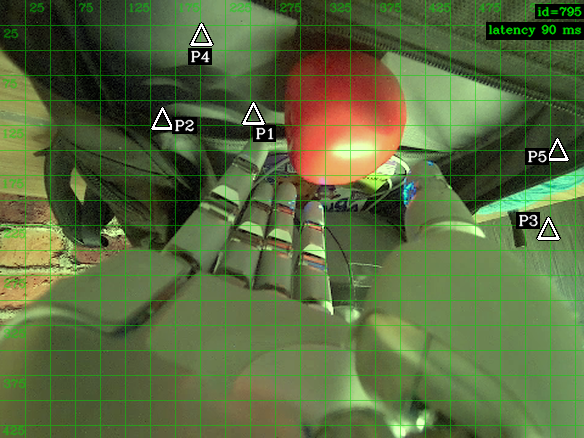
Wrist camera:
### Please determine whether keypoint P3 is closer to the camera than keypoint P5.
no

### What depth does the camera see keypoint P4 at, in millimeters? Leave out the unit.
147

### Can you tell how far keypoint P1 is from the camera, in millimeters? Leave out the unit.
214

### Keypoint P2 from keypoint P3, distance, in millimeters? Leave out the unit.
2201

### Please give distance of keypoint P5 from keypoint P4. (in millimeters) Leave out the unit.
217

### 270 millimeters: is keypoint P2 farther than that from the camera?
no

